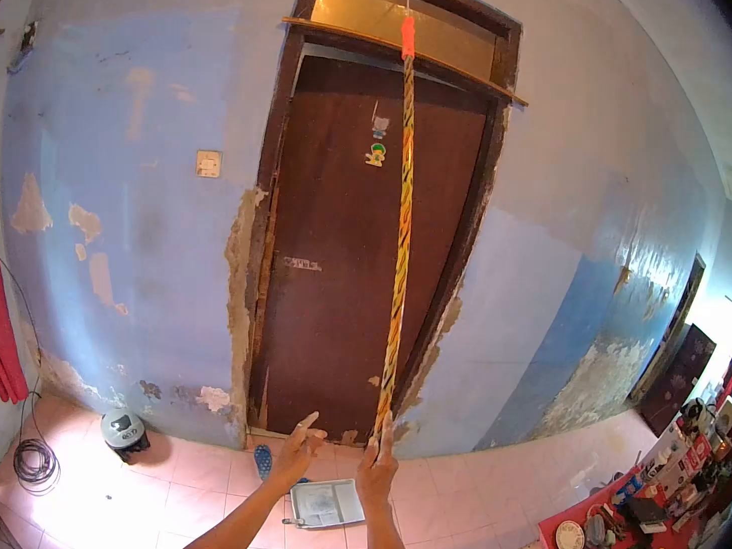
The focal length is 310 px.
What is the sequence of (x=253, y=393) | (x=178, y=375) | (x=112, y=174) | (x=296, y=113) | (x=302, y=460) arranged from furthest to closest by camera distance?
(x=253, y=393), (x=178, y=375), (x=296, y=113), (x=112, y=174), (x=302, y=460)

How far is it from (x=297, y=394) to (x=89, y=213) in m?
1.29

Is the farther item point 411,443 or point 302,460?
point 411,443

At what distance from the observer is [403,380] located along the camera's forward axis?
1.41 meters

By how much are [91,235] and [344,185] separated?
1018mm

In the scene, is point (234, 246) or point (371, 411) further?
point (371, 411)

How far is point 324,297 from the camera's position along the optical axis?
4.252 ft

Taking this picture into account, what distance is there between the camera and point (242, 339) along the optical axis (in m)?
1.13

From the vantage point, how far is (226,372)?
1.19 m

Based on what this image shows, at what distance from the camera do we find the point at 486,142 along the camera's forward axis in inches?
40.40

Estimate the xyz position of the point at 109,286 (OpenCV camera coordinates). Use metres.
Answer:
(-1.033, 0.051, 0.938)

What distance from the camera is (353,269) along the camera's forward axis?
125.4 cm

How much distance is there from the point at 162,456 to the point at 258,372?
725mm

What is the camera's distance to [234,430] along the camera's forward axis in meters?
1.34

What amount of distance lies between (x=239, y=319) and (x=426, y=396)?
3.145ft

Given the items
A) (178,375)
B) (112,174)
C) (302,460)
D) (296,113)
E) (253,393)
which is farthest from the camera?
(253,393)

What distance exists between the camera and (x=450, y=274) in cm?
121.8

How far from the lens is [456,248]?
1.18 m

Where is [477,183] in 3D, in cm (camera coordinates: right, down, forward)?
(43.2, -34.0, 109.3)

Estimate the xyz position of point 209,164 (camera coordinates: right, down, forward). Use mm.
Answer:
(-489, -355, 851)

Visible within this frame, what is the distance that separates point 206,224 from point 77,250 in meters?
0.60

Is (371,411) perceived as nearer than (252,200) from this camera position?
No

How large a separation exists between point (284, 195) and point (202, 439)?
4.339 feet
